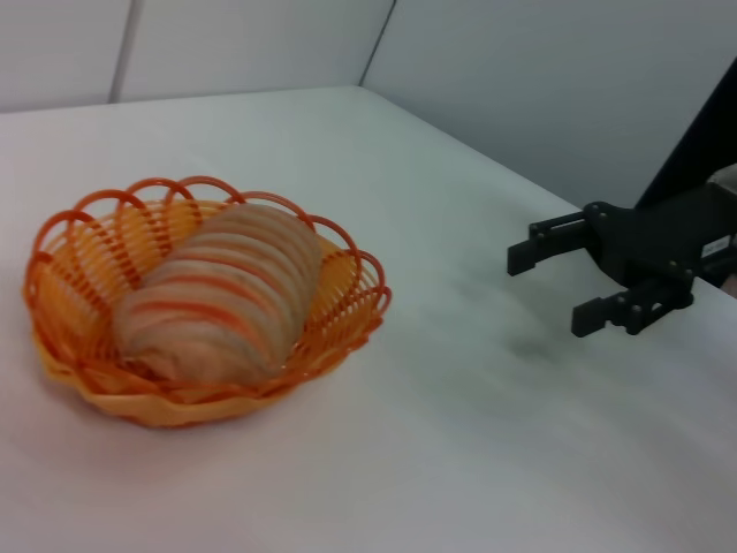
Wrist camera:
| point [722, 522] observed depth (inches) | 15.3 |
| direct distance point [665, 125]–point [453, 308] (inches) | 16.6 |
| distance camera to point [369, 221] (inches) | 21.1 |
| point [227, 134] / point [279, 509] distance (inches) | 14.5 |
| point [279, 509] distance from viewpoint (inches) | 10.8 |
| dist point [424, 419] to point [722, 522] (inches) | 7.1 |
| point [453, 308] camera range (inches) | 18.6 |
